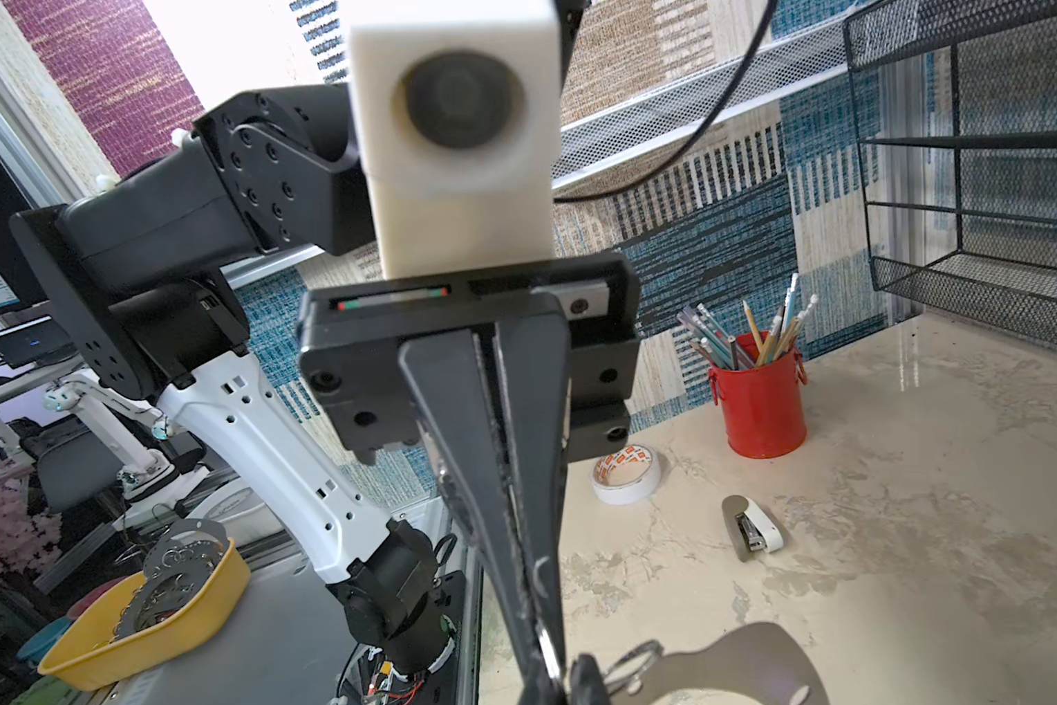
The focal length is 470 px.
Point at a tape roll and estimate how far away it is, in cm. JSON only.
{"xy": [628, 476], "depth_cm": 59.2}
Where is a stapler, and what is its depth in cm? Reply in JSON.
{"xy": [753, 527], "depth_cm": 45.5}
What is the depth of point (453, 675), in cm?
45.9
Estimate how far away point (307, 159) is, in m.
0.21
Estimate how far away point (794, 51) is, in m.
0.55
